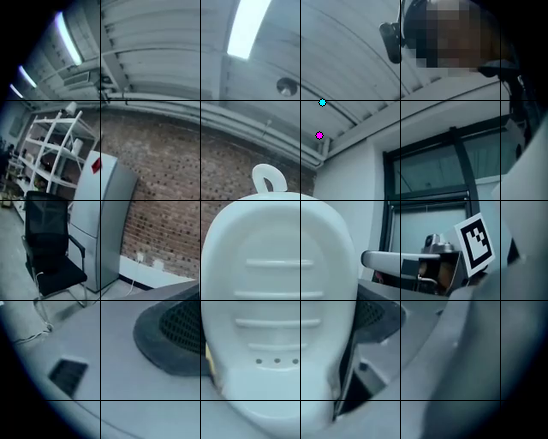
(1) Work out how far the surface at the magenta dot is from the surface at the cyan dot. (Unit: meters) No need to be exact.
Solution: 0.6 m
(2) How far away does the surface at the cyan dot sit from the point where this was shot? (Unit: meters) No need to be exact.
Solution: 1.2 m
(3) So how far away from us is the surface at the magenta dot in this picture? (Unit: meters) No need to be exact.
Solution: 1.7 m
